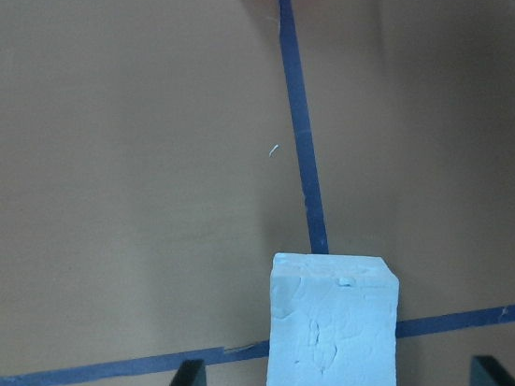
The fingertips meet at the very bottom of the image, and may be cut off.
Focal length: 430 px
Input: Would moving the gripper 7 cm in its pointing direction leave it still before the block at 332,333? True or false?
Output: False.
